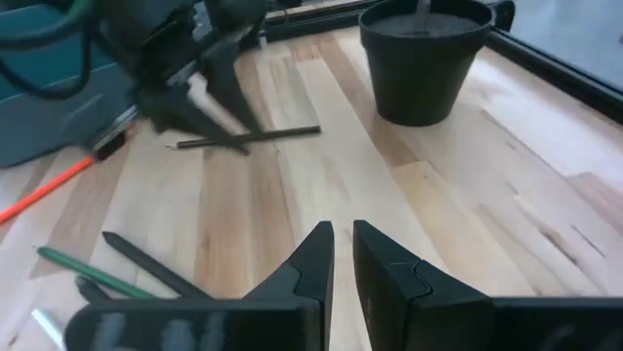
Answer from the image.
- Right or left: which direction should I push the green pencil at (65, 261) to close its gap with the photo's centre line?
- right
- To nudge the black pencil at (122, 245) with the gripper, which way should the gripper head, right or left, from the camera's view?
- left
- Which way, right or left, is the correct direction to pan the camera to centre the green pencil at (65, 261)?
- left
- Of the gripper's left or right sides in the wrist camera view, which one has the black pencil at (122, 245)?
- left
